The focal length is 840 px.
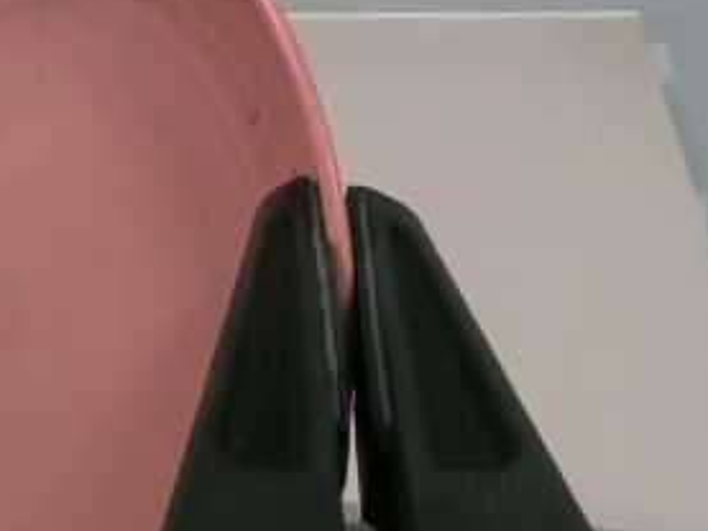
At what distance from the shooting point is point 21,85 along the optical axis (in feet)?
0.627

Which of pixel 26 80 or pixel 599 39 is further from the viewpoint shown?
pixel 599 39

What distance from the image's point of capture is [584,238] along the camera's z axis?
1.812 feet

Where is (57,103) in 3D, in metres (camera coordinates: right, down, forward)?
(-0.070, -0.038, 0.187)

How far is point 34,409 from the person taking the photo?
192 millimetres

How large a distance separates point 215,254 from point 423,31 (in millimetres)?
652

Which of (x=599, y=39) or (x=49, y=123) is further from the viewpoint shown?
(x=599, y=39)

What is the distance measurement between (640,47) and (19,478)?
26.62 inches

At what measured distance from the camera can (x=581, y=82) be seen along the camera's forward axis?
2.270 feet

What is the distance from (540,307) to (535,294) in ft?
0.039

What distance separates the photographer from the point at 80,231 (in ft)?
0.609

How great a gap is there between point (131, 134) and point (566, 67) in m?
0.597

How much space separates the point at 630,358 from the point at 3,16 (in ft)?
1.279

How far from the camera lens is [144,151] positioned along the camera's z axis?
0.177m

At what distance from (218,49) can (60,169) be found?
53 millimetres

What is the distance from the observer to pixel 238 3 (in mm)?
150

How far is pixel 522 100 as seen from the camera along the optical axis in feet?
2.222

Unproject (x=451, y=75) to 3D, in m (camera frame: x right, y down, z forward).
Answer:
(0.080, -0.163, 0.715)

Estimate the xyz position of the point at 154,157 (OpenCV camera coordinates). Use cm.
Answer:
(-4.3, -2.4, 17.5)

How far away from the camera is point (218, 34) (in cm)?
16.2
